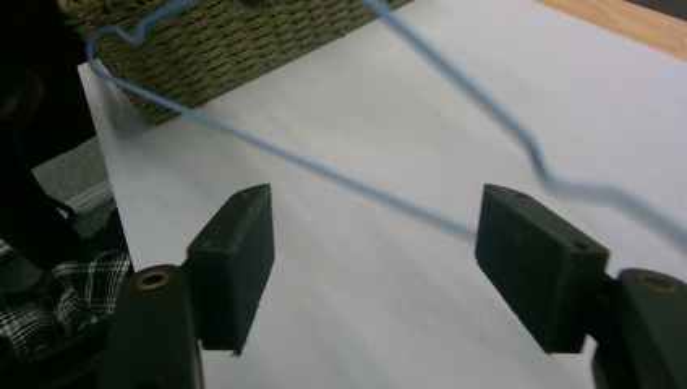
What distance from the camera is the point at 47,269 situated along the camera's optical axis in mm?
353

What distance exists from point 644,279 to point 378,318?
7.13 inches

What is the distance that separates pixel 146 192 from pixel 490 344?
0.30 meters

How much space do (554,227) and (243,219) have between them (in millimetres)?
70

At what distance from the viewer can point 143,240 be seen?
0.956ft

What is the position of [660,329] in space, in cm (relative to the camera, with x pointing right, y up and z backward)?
(5.0, -2.1, -5.5)

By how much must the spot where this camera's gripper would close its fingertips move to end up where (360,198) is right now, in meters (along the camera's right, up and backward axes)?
(0.005, 0.003, -0.174)

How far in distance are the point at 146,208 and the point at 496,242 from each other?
30.5 centimetres

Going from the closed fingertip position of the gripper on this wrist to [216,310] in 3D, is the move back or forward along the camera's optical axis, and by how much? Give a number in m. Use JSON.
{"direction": "back", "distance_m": 0.039}

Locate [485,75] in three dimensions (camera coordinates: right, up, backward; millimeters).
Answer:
(141, 118, -348)

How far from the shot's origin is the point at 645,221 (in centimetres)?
24.1

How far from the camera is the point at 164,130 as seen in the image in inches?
14.39

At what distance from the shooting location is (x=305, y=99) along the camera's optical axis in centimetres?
36.4

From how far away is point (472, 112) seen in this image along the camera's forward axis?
0.32 metres

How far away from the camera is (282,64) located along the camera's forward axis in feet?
1.31

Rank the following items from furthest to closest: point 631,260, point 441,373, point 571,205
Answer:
1. point 571,205
2. point 631,260
3. point 441,373

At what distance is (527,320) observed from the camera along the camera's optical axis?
82 mm

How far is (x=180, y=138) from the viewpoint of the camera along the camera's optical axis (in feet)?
1.17

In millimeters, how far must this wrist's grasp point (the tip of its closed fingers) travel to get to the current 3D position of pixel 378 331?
142

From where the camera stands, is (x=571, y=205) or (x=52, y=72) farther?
(x=52, y=72)

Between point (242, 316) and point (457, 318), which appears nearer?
point (242, 316)

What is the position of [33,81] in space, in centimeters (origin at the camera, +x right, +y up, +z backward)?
(-32.7, 11.8, -36.9)

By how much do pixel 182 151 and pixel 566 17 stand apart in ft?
1.42

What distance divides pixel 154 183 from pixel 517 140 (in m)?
0.33

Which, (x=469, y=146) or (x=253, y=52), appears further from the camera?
(x=253, y=52)

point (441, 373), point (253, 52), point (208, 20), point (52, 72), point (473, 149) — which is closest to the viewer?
point (441, 373)

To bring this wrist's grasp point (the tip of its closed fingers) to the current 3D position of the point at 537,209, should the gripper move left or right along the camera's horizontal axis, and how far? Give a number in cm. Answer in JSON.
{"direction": "right", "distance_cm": 3.8}
